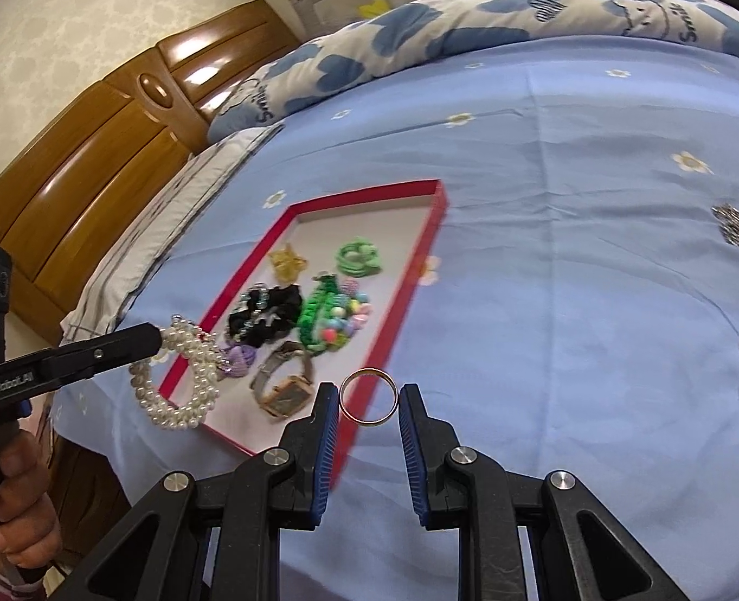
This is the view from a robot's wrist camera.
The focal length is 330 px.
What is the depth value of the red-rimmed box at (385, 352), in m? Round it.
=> Somewhere near 0.23 m.
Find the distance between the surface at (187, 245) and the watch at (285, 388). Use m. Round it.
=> Somewhere around 0.51 m.
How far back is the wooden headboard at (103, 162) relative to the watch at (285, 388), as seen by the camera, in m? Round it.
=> Approximately 0.53 m.
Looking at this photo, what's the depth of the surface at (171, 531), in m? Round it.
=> About 0.05 m from the camera.
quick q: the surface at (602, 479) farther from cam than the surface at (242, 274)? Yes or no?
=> No.
